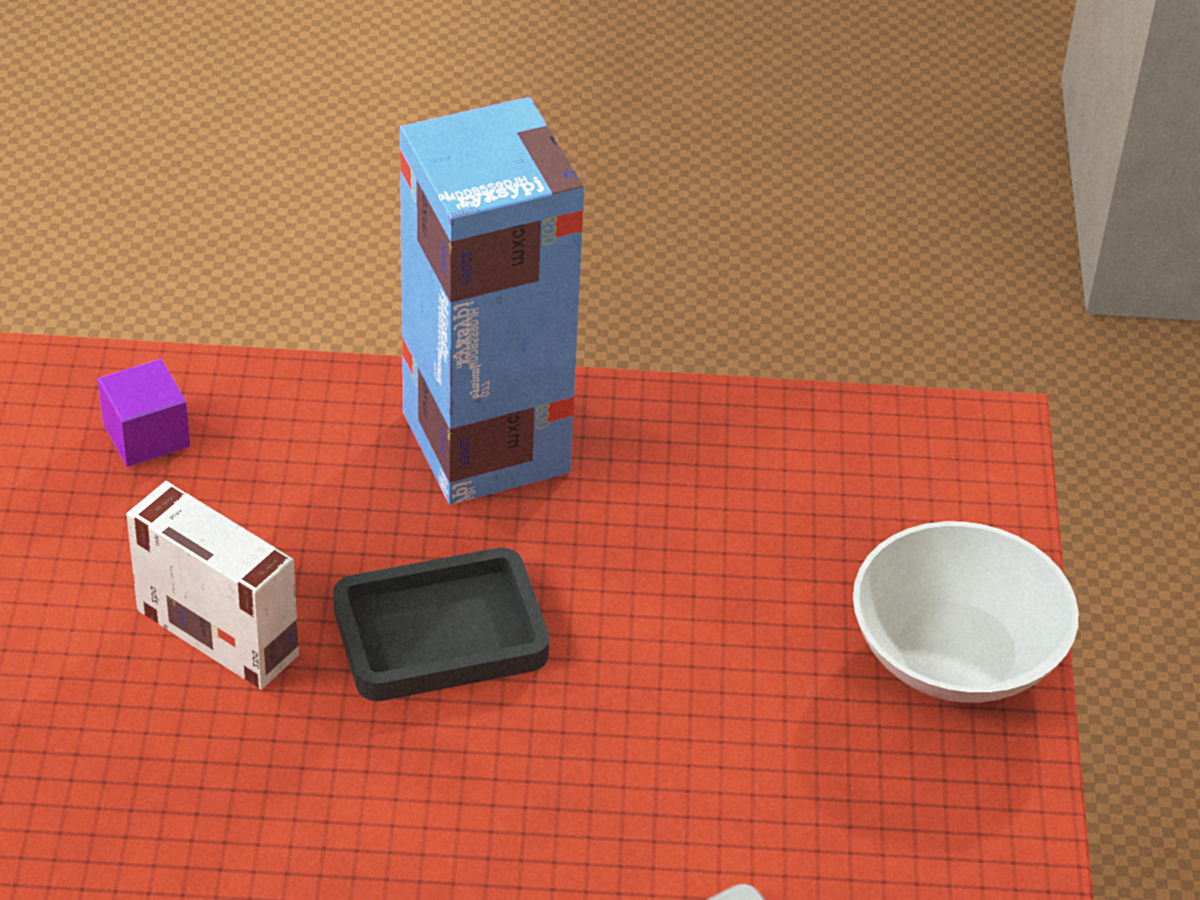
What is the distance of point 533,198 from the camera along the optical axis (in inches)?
56.05

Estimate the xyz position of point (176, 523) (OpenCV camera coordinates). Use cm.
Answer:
(-21.0, 3.6, 144.1)

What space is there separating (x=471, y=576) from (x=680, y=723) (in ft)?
0.463

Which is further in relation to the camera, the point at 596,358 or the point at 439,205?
the point at 596,358

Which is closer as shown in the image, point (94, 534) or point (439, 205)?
point (439, 205)

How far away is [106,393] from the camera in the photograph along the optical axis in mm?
1557

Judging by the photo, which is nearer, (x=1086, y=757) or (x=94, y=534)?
(x=94, y=534)

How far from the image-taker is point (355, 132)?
2900 millimetres

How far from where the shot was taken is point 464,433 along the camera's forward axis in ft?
4.997

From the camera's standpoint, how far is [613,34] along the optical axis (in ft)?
9.928

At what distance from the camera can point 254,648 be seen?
144.5 cm

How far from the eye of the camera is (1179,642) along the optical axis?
248.0 cm

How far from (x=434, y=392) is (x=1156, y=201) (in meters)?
1.285

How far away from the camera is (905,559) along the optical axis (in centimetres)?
151.2

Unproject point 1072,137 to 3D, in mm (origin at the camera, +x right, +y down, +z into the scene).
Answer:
(471, -311, 2901)

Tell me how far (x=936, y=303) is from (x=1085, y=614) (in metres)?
0.397

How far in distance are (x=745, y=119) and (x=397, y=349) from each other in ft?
1.581
